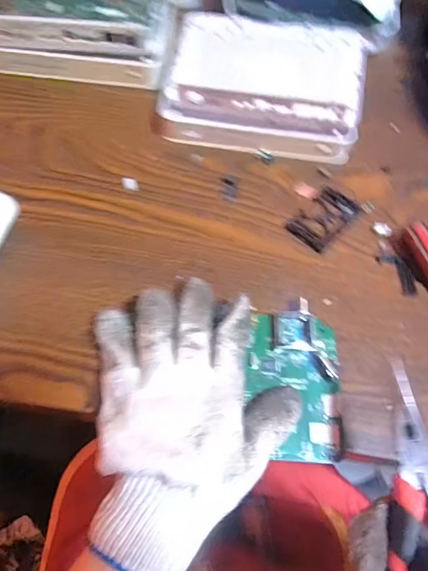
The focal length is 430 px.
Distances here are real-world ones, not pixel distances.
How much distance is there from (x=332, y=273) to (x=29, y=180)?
0.275 meters

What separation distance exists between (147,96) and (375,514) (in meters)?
0.389

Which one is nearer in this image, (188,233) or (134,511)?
(134,511)

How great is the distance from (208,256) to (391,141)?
0.225m

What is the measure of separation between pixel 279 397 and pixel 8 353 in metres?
0.197

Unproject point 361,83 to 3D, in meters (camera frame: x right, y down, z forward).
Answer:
(0.140, -0.191, 0.412)

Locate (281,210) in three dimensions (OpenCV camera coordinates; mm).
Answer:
(60, -66, 383)

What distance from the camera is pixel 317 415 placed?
301mm

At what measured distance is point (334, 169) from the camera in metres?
0.408

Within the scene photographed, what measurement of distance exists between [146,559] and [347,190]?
0.329 meters

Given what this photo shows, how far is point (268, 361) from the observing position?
0.315 meters

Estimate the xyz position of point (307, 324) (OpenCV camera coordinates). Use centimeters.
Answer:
(7.0, 2.9, 32.3)

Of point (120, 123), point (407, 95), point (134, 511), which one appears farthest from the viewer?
point (407, 95)

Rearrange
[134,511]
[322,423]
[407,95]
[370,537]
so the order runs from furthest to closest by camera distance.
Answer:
[407,95]
[322,423]
[134,511]
[370,537]

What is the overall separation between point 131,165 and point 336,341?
23.8cm

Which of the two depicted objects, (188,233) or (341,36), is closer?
(188,233)

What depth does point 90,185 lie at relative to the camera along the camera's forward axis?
1.249 feet

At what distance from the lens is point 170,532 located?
9.30 inches

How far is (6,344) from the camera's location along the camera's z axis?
31.0cm

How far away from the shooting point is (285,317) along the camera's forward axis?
328 millimetres

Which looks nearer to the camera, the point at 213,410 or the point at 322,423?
the point at 213,410

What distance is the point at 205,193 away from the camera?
386 mm

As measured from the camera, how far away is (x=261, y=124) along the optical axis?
0.413 metres
